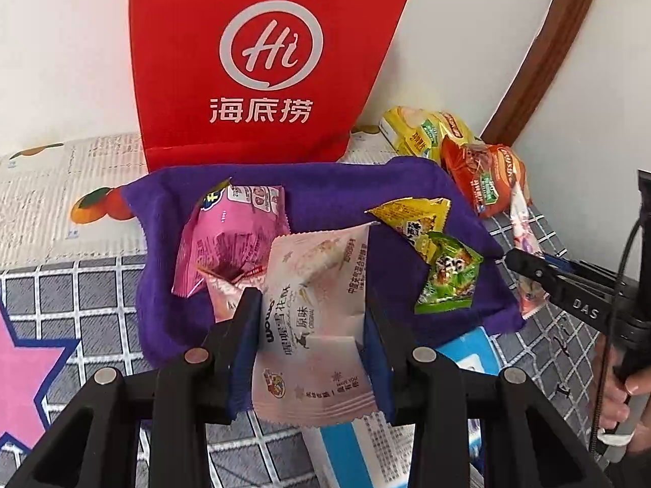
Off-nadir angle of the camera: 38°
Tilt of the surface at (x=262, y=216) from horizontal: 40°
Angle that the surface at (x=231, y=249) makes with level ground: 40°
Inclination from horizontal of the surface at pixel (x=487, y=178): 35°
